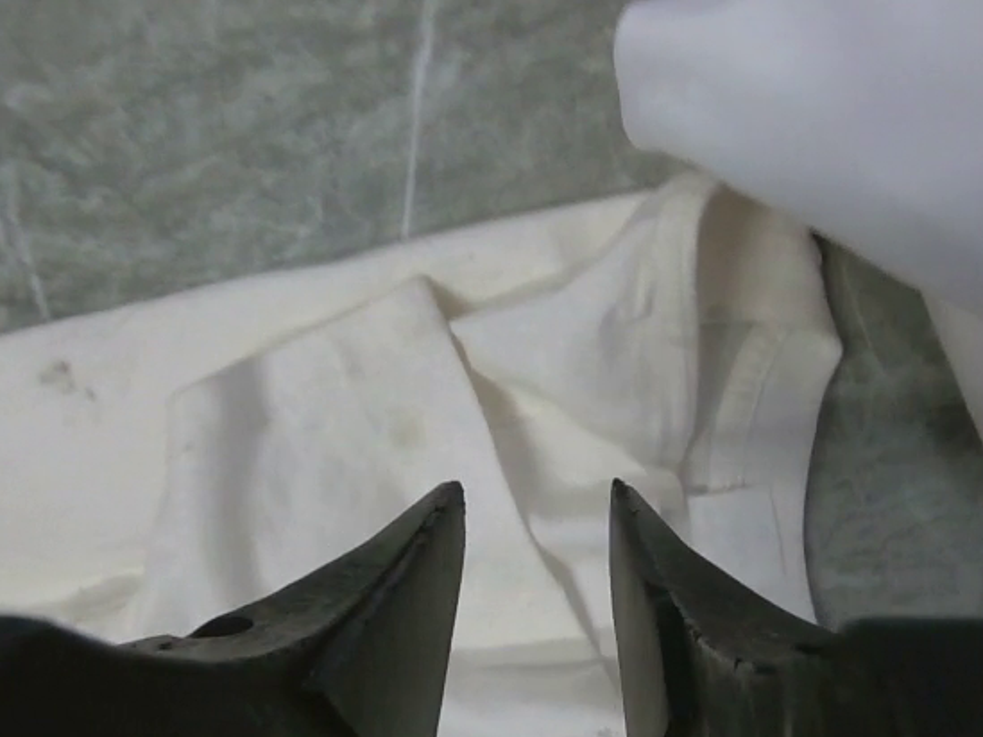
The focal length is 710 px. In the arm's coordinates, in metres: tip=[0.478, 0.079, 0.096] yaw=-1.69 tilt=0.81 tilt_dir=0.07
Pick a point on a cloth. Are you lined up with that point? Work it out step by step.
Cloth: at (179, 453)
Where the gripper would land if lowered vertically: (594, 452)
Gap right in the image ≈ -0.153 m
Gap up in the image ≈ -0.003 m
Image right, in the arm's axes = (cos(yaw), sin(yaw)) = (cos(-1.69), sin(-1.69)) = (-0.119, -0.993)
Image up, in the arm's axes = (-sin(yaw), cos(yaw)) = (0.993, -0.119)
Move = gap right * image right + gap up * image up = -0.153 * (-0.119, -0.993) + (-0.003) * (0.993, -0.119) = (0.015, 0.152) m
New position = tip + move = (0.478, 0.079) + (0.015, 0.152) = (0.493, 0.231) m
Length of the move = sqrt(0.015^2 + 0.152^2) = 0.153 m
Lined up (within 0.02 m)? 0.153 >= 0.02, so no
